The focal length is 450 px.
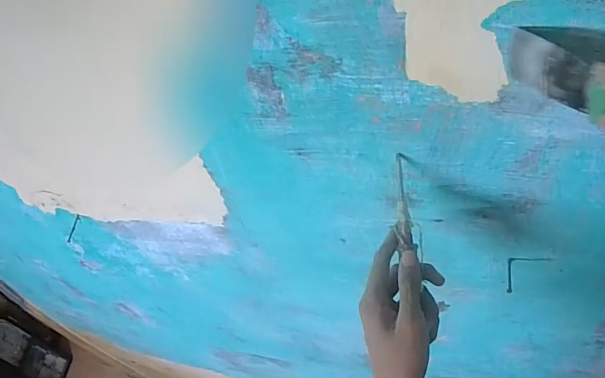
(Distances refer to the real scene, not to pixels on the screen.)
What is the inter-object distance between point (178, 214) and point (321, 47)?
0.385 metres

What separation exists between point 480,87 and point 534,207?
0.163 metres

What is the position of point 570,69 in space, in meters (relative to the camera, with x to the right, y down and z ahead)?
(0.164, -0.083, 0.241)

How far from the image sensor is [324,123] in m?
0.414

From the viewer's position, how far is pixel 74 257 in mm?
974

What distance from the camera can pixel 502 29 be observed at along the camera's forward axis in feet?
0.914

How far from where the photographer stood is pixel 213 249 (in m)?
0.717

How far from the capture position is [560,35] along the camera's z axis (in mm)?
265

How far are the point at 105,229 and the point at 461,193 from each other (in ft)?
2.103

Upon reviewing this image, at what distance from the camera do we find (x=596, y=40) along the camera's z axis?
0.834 ft

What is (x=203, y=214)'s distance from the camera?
62.5 centimetres

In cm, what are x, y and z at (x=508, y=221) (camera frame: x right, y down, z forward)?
(21.9, 3.1, 44.0)

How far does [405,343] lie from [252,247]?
1.163 ft

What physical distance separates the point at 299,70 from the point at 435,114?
12.1cm

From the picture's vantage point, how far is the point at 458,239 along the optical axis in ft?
1.641

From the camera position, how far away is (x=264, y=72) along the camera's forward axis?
15.18 inches

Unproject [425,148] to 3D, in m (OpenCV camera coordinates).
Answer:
(0.112, -0.038, 0.398)

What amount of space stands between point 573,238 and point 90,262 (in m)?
0.976
